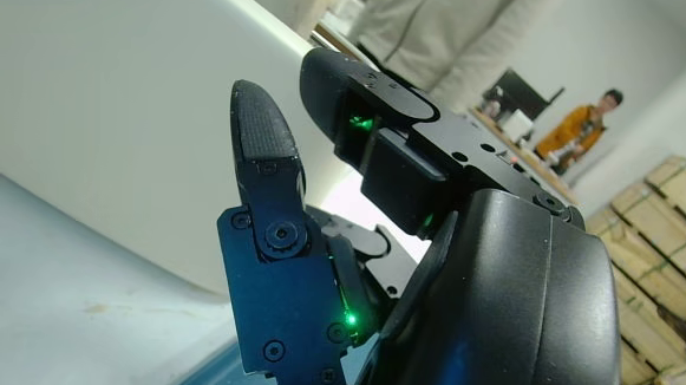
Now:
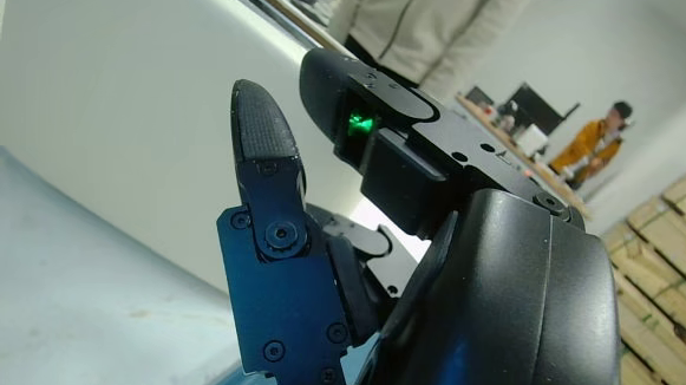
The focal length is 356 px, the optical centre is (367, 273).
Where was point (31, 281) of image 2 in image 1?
out of view
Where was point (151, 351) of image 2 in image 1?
[108, 349]
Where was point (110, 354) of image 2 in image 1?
[61, 354]
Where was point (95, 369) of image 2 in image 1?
[43, 370]
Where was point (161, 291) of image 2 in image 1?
[119, 283]
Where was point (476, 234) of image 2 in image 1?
on the gripper
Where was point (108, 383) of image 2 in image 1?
out of view
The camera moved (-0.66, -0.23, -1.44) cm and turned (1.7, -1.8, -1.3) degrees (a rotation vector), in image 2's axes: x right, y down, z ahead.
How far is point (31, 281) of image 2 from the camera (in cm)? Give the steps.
Same point in image 1: out of view, so can't triangulate
Depth by eye: about 18.0 cm
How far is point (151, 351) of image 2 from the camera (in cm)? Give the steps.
Same point in image 1: (108, 349)
Lens distortion: small
With the camera's turn undone = (108, 349) rotated by (-1.7, 1.8, 1.3) degrees = (121, 353)
Disparity in x = 121 - 151 = -30 px
Pixels from centre = 121 - 367 = -246 px
Depth = (focal length * move right - pixels from centre * move ahead) / disparity = (356 * (-0.66) - (-246) * (-1.44)) / (-30) = (-234.96 - 354.24) / (-30) = -589.2 / (-30) = 19.6 cm
